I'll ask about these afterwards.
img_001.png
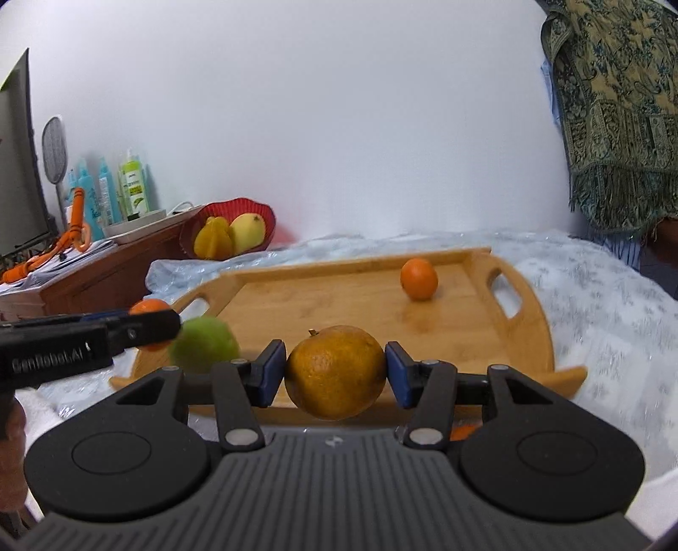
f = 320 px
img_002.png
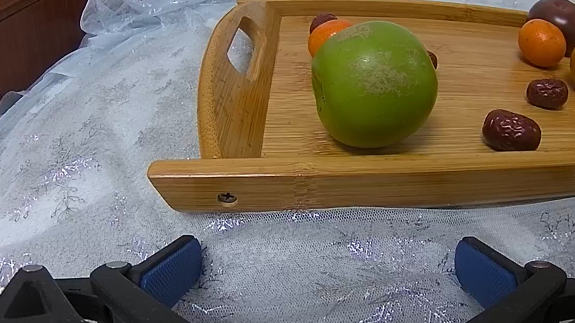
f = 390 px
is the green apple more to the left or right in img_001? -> left
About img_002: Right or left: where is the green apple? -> right
